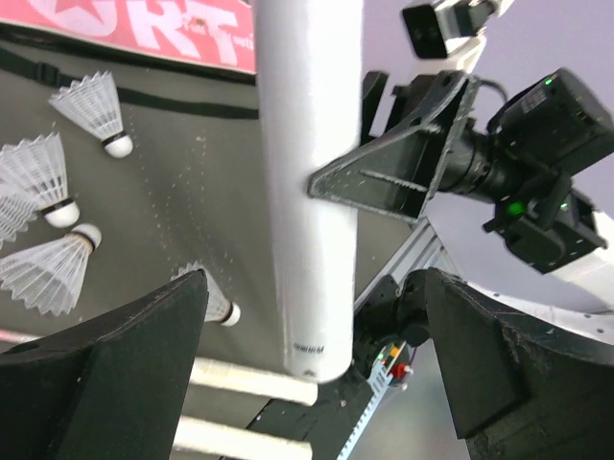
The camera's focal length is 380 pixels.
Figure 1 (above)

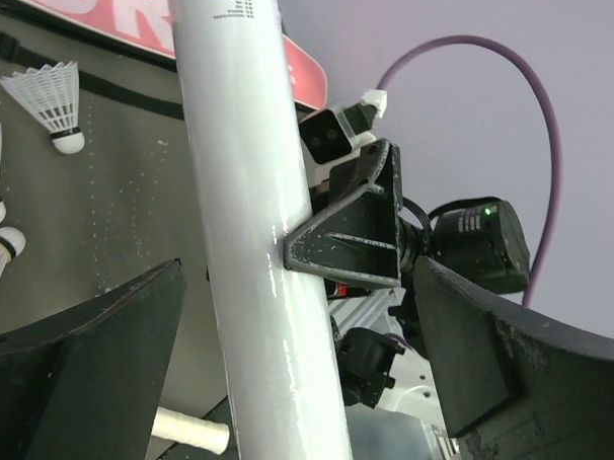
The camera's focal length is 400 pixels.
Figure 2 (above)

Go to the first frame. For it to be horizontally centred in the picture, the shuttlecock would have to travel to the right.
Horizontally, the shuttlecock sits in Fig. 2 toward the left.
